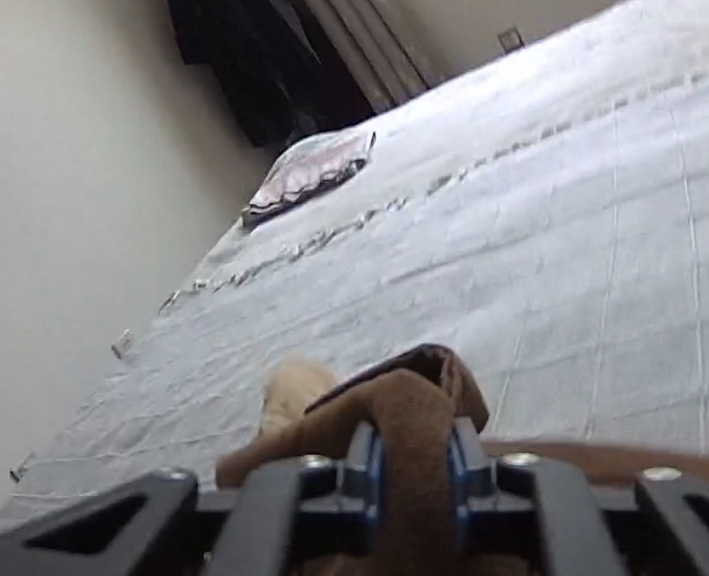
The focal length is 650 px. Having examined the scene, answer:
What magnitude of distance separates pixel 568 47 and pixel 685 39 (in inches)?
14.43

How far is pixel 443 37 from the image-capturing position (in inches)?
91.55

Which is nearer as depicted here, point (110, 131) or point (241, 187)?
point (110, 131)

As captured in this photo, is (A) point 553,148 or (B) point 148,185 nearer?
(A) point 553,148

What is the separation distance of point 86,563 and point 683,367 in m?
0.366

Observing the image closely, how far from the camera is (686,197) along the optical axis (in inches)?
19.43

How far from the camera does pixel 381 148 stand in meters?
1.290

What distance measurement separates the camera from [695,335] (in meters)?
0.365

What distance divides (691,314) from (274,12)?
218.4cm

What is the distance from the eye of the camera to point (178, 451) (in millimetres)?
670

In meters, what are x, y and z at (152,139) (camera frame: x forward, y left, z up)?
(2.128, 0.703, 0.509)

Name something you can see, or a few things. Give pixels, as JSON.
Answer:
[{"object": "brown coat", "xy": [417, 439]}]

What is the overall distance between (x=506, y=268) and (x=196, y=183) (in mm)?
1835

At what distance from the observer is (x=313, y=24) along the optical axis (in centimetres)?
231.8

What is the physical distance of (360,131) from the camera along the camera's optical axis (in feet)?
4.954

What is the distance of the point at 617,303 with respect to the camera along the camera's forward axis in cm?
44.0

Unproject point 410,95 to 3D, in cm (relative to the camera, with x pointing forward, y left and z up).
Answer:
(237.0, -20.5, 72.9)
